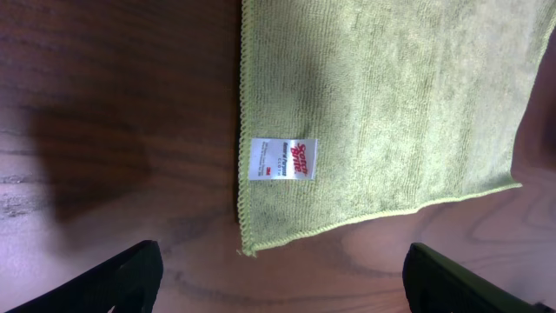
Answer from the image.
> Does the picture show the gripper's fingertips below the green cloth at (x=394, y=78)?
yes
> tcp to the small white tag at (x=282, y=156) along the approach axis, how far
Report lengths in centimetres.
5.9
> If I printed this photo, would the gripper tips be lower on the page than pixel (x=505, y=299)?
no
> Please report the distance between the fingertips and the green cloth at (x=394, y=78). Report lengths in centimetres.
13.9
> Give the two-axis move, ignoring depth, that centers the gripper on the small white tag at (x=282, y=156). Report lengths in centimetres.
right by 0.2; up by 0.9
